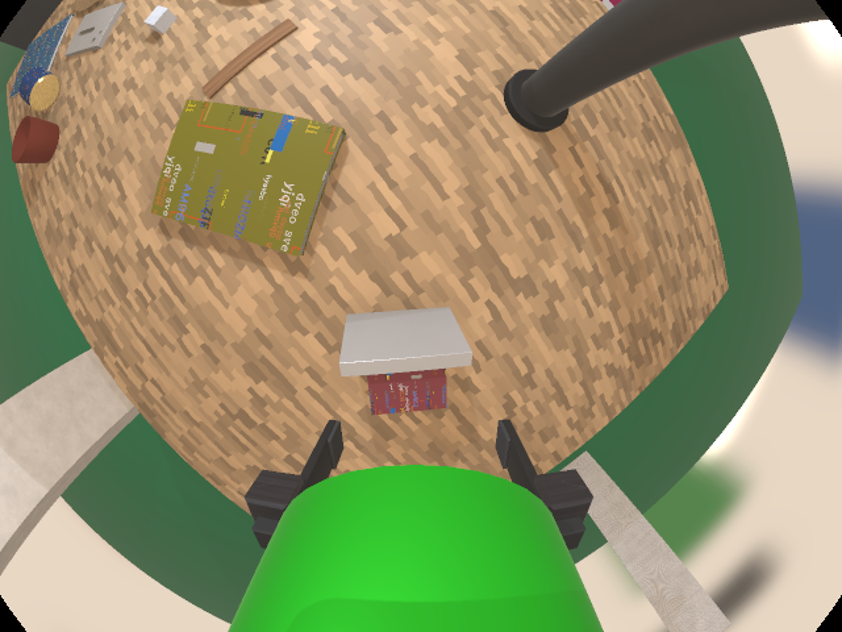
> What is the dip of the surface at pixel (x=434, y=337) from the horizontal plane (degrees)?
79
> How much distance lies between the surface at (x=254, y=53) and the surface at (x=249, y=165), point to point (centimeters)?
17
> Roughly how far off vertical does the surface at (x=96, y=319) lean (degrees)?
90
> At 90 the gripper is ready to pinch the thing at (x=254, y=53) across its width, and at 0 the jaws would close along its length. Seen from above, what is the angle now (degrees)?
38
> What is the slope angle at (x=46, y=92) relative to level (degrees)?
90
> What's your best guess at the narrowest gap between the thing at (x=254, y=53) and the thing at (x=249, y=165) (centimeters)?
1
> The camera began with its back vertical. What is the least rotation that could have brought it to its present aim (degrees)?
73
